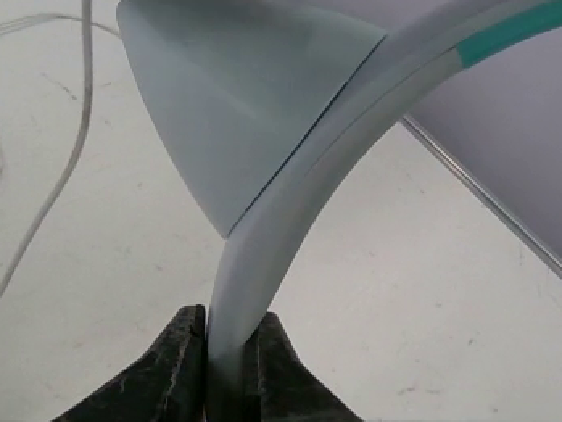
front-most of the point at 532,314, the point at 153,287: The point at 153,287.
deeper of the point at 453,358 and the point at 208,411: The point at 453,358.
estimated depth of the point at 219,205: 12.3 centimeters.
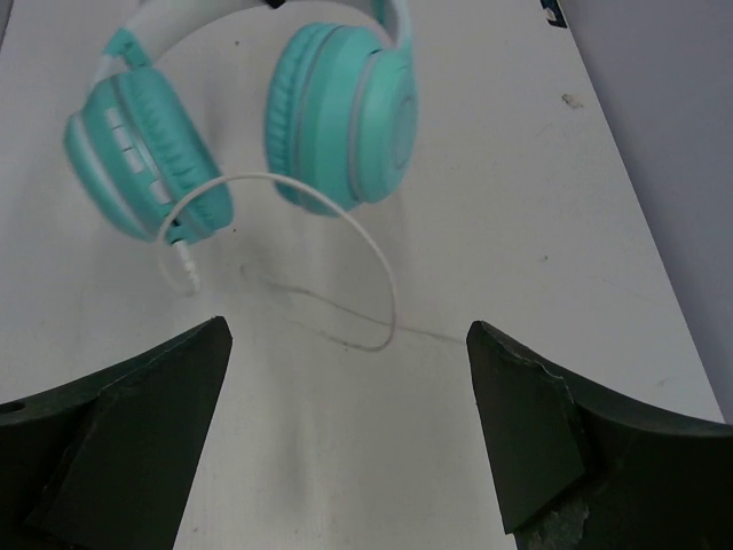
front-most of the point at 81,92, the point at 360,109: The point at 360,109.
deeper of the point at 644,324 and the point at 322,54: The point at 644,324.
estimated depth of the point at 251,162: 43.0 centimeters.
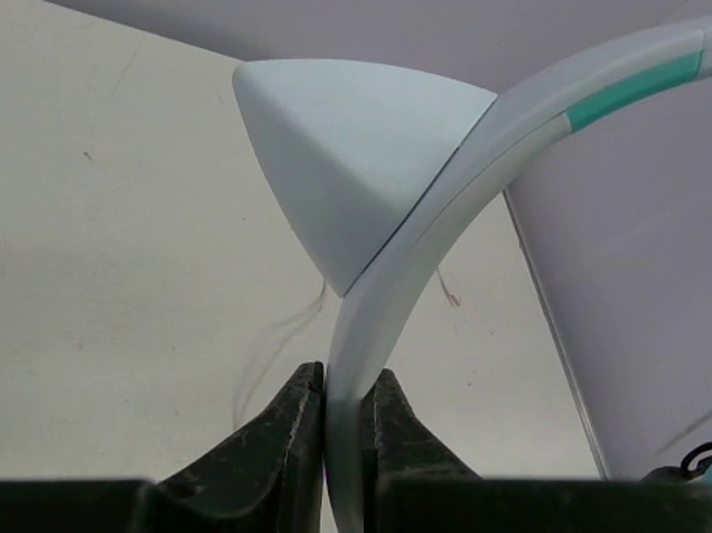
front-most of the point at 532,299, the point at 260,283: The point at 260,283.
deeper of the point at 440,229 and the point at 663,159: The point at 663,159.
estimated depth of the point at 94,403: 45.4 centimeters.
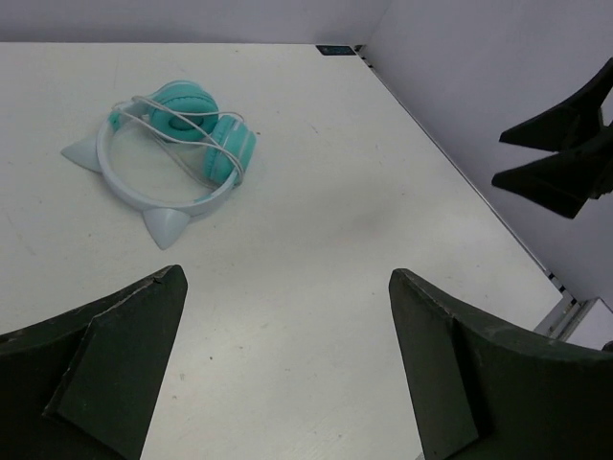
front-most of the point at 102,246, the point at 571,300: The point at 102,246.
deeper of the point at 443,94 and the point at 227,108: The point at 443,94.
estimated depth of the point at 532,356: 6.1 centimeters.
